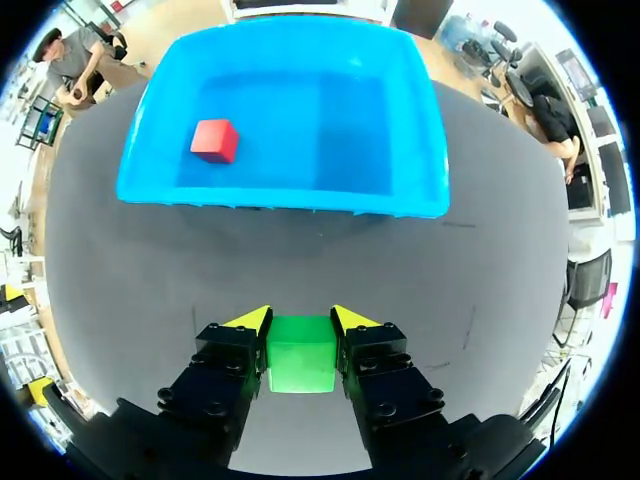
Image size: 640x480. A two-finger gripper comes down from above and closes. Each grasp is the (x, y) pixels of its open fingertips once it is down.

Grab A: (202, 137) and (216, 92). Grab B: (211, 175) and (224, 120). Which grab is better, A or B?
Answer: B

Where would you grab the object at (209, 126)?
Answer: [[214, 176], [229, 119]]

